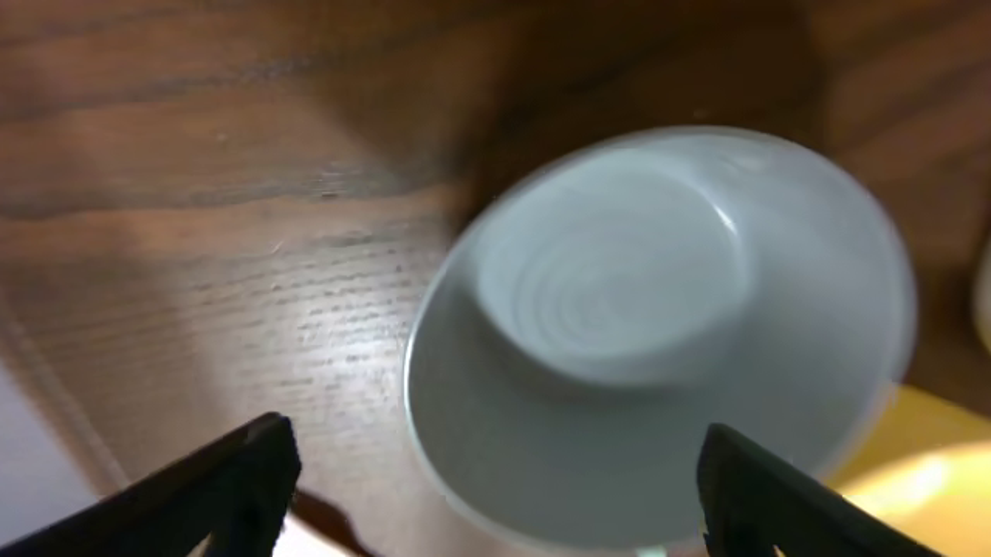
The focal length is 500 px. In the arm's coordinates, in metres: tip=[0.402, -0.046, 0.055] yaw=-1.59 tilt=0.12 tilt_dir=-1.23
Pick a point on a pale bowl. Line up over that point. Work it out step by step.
Pale bowl: pixel (651, 327)
Spot straight below the gripper: (469, 310)
Gap right in the image ≈ 0.059 m
Gap up in the image ≈ -0.009 m
Image right, in the arm's axes = (cos(yaw), sin(yaw)) = (cos(-1.59), sin(-1.59)) = (-0.019, -1.000)
Image up, in the arm's axes = (-sin(yaw), cos(yaw)) = (1.000, -0.019)
Move = gap right * image right + gap up * image up = 0.059 * (-0.019, -1.000) + (-0.009) * (1.000, -0.019) = (-0.010, -0.059) m
Target = tip + move = (0.402, -0.046) + (-0.010, -0.059) = (0.392, -0.105) m
Length of the move = sqrt((-0.010)^2 + (-0.059)^2) = 0.060 m
Lined up before moving (within 0.02 m)? 0.060 >= 0.02, so no
